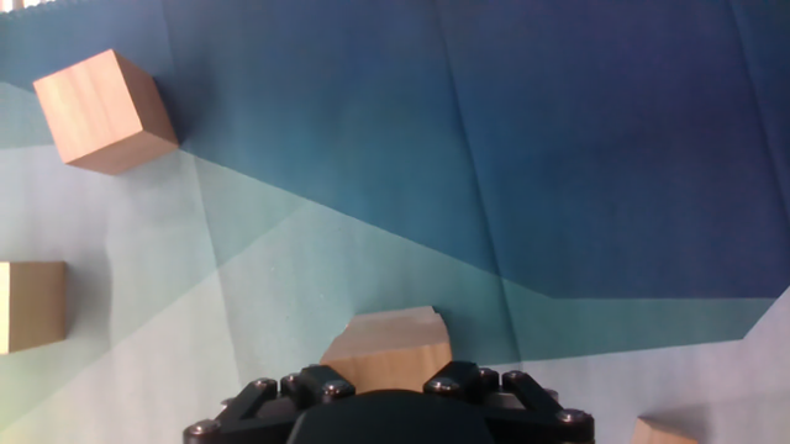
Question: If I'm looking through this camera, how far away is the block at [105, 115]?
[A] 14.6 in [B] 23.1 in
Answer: [A]

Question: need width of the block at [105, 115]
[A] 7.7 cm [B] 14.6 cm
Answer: [A]

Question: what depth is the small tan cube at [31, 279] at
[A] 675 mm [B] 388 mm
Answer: [B]

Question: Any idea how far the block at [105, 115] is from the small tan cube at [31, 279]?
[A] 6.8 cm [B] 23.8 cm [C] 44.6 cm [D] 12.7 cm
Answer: [D]

